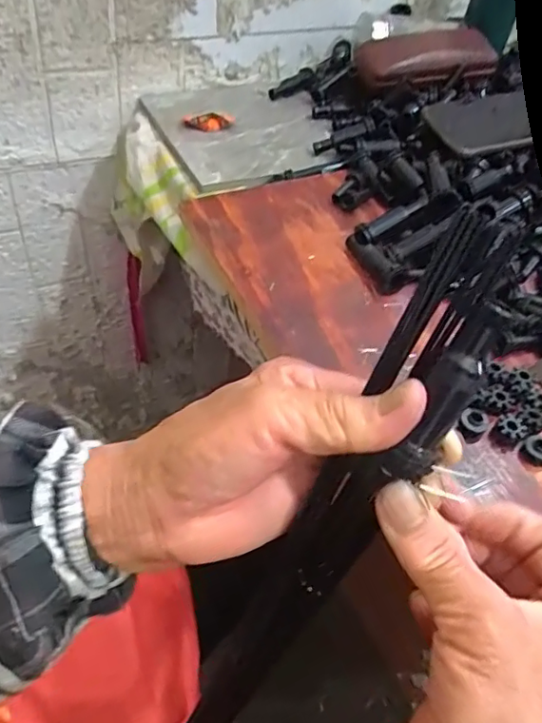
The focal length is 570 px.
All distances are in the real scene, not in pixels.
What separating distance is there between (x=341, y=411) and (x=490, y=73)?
1.963ft

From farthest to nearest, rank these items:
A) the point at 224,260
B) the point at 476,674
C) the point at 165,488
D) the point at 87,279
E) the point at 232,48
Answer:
the point at 87,279 → the point at 232,48 → the point at 224,260 → the point at 165,488 → the point at 476,674

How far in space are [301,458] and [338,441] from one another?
0.048m

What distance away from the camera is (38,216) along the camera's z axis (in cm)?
73.2

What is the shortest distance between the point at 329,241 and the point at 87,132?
1.180 feet

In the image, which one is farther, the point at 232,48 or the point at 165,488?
the point at 232,48

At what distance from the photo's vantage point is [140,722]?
0.428 meters

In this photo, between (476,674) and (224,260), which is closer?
(476,674)

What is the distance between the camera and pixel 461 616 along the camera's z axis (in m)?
0.192

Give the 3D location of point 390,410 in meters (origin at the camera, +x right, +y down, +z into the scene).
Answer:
(0.042, 0.017, 0.201)

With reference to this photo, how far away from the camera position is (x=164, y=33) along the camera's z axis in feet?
2.090

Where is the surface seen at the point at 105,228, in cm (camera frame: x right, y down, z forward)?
(-22.8, -18.2, 78.9)

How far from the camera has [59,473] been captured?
229 mm

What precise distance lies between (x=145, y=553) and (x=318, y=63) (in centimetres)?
70.4

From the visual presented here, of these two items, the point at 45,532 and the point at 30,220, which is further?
the point at 30,220

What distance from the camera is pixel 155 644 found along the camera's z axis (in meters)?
0.462

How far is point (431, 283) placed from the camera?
0.679 feet

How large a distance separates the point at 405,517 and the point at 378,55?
0.561 meters

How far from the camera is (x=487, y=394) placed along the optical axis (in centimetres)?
38.6

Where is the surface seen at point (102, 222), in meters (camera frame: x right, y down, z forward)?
(-0.229, -0.189, 0.779)

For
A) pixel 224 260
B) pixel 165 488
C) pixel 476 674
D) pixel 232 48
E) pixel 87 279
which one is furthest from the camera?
pixel 87 279

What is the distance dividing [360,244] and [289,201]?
98mm

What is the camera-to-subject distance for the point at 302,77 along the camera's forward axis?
0.712 metres
